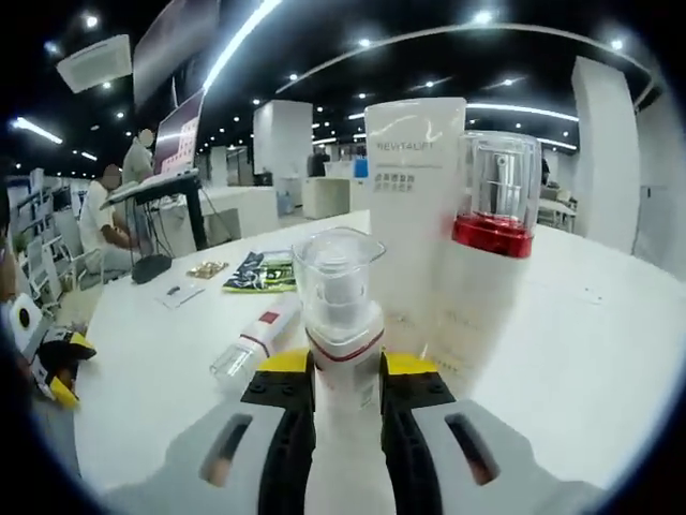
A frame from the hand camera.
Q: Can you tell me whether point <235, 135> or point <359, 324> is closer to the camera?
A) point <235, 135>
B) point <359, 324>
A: B
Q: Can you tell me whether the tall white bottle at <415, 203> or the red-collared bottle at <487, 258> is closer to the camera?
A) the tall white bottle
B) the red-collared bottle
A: B
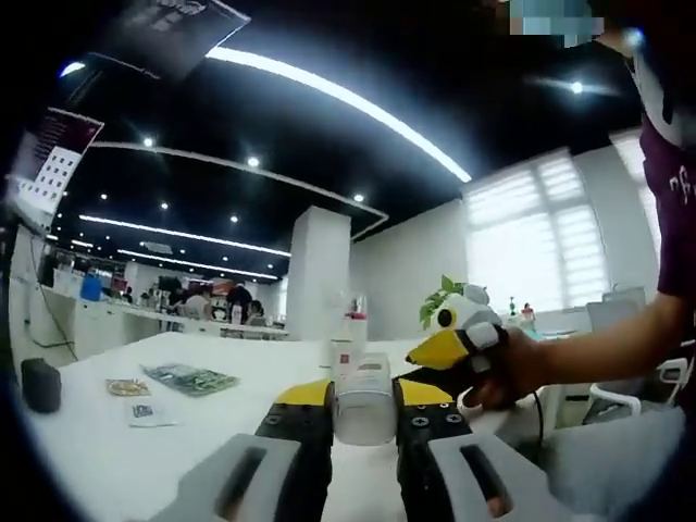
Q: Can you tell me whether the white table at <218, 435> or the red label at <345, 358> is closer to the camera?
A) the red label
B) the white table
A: B
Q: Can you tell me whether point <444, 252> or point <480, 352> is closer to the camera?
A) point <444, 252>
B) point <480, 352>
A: B
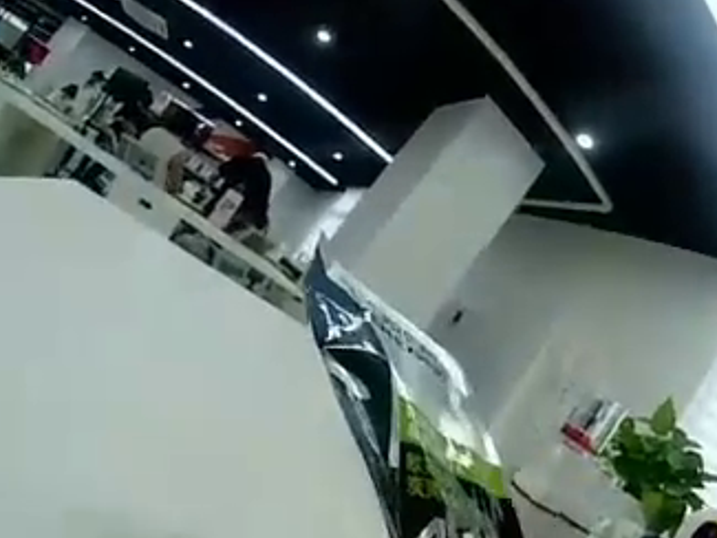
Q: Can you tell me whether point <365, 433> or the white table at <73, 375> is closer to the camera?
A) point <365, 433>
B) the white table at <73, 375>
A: A
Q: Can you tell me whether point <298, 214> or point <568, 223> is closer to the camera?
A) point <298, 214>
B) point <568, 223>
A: B
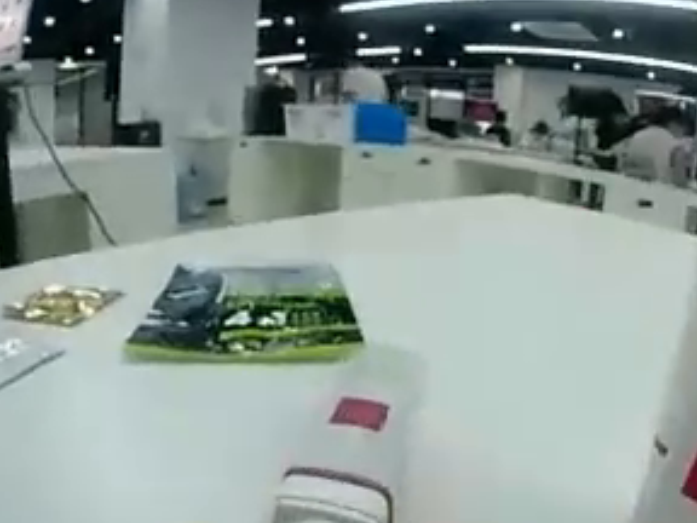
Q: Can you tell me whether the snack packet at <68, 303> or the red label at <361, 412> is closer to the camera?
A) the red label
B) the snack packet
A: A
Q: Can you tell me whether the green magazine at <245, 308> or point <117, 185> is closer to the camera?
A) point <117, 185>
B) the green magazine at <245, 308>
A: B
